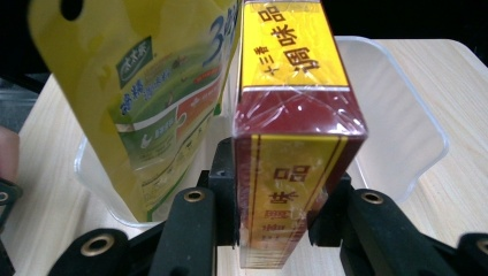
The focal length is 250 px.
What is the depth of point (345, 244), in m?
0.07
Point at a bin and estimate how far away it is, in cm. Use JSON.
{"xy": [403, 125], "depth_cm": 20.4}
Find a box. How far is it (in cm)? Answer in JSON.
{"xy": [294, 143], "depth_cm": 4.7}
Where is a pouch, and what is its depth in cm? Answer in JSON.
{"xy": [155, 98], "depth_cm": 10.1}
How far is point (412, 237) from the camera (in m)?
0.06
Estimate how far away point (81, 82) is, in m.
0.06
